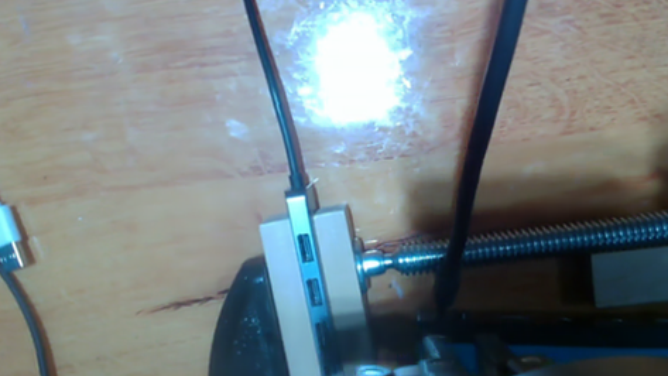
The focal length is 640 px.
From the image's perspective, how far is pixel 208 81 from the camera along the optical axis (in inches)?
11.78

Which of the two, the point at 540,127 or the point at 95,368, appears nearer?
the point at 540,127

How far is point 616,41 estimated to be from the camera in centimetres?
28.5

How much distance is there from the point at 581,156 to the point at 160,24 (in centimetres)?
20.2

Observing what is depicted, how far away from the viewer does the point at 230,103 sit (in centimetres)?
30.0

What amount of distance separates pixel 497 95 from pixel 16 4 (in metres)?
0.224

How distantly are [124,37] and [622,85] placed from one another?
0.228m

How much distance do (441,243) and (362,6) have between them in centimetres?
11.3

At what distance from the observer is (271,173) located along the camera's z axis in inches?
11.87

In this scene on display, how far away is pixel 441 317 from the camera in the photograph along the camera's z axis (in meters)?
0.271

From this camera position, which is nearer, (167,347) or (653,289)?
(653,289)

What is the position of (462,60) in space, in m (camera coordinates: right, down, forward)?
(0.058, -0.058, 0.290)

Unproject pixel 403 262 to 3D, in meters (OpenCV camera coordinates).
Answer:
(0.031, 0.033, 0.285)

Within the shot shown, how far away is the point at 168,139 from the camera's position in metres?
0.303

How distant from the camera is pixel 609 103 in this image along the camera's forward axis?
0.945 feet

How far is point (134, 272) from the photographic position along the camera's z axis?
0.310m

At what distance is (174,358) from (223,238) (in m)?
0.065

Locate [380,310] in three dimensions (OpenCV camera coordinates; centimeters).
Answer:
(2.2, 5.9, 30.5)

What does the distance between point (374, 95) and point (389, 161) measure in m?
0.031

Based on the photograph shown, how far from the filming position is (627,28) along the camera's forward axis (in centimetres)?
28.4

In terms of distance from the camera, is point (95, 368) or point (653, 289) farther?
point (95, 368)
